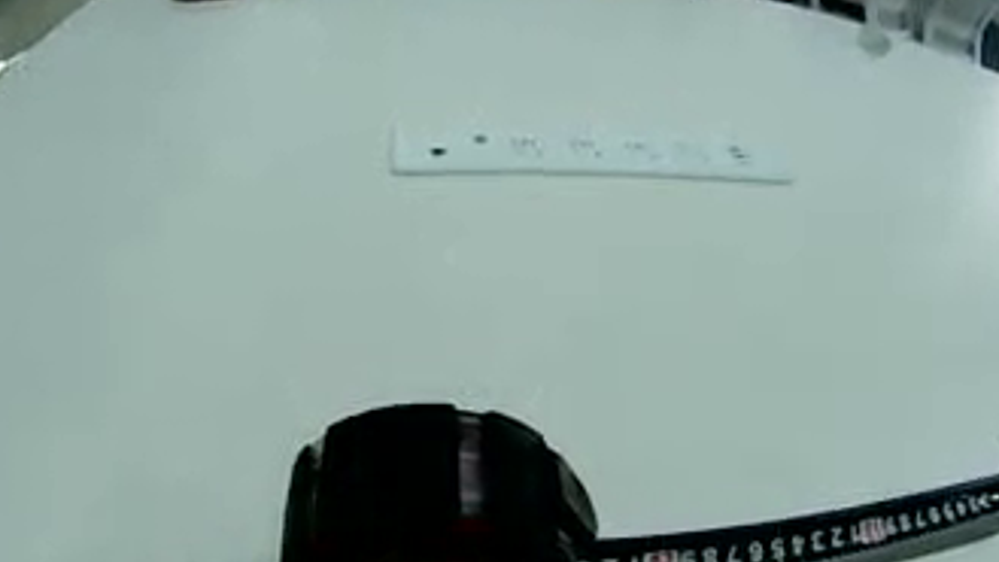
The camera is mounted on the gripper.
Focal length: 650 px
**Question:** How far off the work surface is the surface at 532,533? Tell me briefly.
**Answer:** Its height is 73 mm.

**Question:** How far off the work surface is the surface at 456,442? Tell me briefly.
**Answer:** It's 84 mm up.

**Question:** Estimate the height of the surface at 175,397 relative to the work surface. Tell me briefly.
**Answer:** It's 0 mm up.

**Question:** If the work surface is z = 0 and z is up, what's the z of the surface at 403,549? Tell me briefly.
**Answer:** It's 75 mm up.

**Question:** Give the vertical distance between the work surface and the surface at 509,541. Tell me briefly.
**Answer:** It's 74 mm up.

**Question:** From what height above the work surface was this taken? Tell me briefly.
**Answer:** The camera is at 217 mm.

